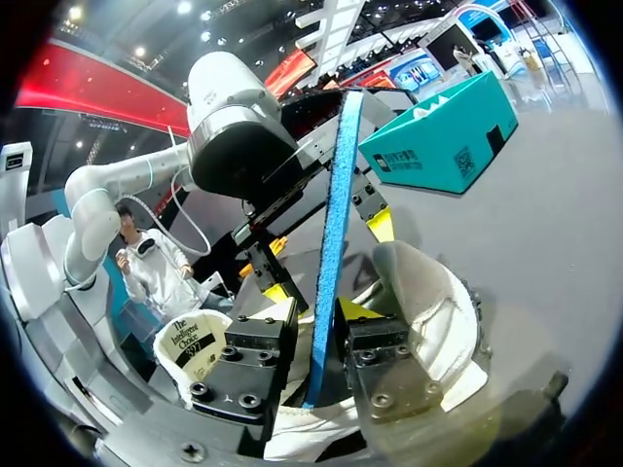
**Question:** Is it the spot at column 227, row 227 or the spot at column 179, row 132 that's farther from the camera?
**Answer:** the spot at column 179, row 132

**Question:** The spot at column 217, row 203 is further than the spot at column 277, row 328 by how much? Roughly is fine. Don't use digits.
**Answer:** two hundred thirty-seven centimetres

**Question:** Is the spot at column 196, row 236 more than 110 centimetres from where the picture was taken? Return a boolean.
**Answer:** true

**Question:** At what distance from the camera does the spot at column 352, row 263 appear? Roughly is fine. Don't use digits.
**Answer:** thirty-six centimetres

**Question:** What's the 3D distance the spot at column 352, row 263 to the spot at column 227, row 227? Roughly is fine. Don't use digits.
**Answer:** two hundred forty-five centimetres

